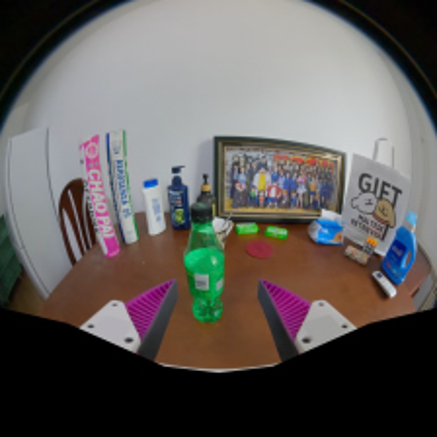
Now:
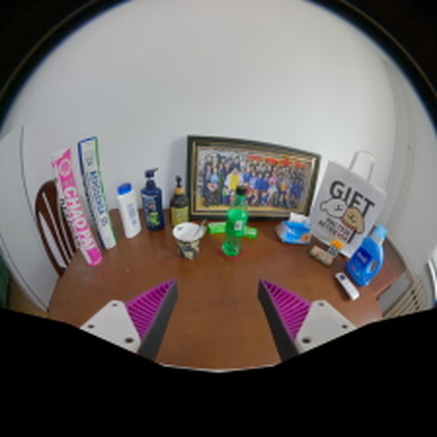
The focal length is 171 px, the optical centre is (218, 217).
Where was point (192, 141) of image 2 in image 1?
[218, 141]
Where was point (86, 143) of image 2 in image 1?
[114, 133]
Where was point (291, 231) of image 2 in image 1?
[324, 229]
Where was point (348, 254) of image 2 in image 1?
[382, 253]
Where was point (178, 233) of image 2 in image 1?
hidden
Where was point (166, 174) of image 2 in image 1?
[194, 174]
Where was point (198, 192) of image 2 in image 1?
[225, 192]
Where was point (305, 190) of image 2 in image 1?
[334, 190]
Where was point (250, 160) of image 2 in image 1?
[277, 160]
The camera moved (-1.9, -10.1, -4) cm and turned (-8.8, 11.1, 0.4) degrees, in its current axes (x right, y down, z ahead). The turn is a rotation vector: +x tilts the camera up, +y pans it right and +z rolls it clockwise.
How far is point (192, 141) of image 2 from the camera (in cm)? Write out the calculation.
Match in image 1: (218, 141)
Lens distortion: too large to triangulate
Depth by eye ≈ 59.5 cm
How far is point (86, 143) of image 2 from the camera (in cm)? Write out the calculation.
Match in image 1: (114, 133)
Lens distortion: too large to triangulate
Depth by eye ≈ 32.7 cm
